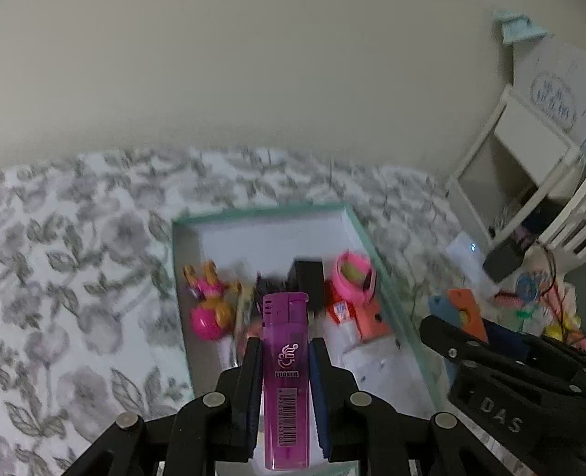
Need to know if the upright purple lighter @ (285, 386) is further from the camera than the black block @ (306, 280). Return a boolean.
false
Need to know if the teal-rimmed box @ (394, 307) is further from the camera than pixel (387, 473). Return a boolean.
true
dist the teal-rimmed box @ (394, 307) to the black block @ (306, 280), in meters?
About 0.11 meters, straight-line.
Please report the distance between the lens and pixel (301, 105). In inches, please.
Approximately 17 inches.
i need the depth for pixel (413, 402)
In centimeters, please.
Looks like 26 centimeters.
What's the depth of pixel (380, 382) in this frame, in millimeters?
I'd say 266 millimeters.
